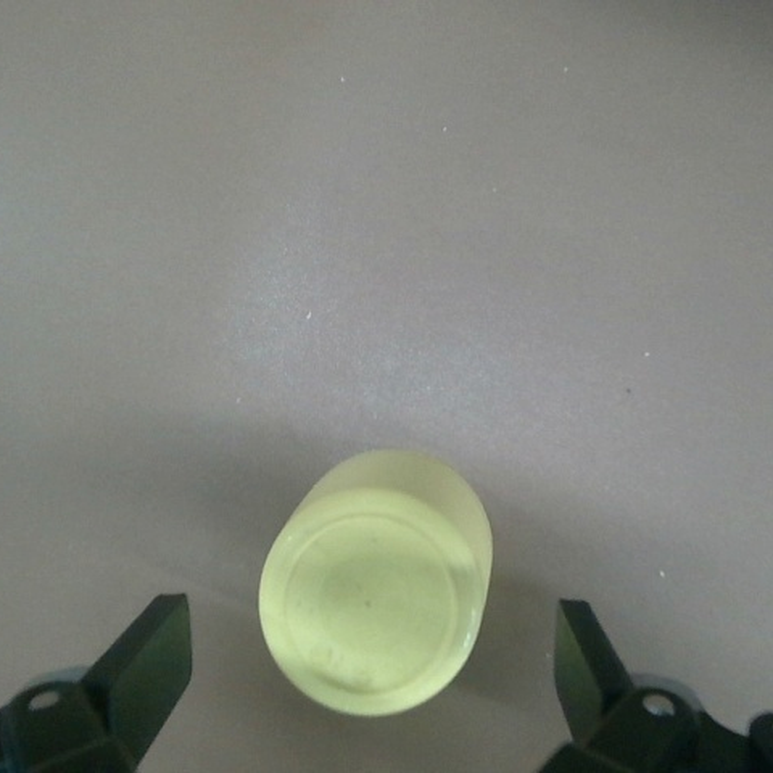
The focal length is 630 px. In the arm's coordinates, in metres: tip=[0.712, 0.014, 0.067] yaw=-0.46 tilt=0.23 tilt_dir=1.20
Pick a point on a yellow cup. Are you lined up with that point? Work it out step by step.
Yellow cup: pixel (379, 604)
Where the gripper would land: (378, 615)
Offset right in the image ≈ 0.002 m
Offset up in the image ≈ 0.007 m
Image right, in the arm's axes = (cos(yaw), sin(yaw)) = (cos(-0.46), sin(-0.46)) = (0.896, -0.444)
Image up, in the arm's axes = (-sin(yaw), cos(yaw)) = (0.444, 0.896)
Move = offset right · image right + offset up · image up = 0.002 · (0.896, -0.444) + 0.007 · (0.444, 0.896) = (0.005, 0.005) m
New position = tip + move = (0.712, 0.014) + (0.005, 0.005) = (0.717, 0.019) m
Length of the move = √(0.005² + 0.005²) = 0.007 m
Lined up (within 0.02 m)? 0.007 < 0.02, so yes
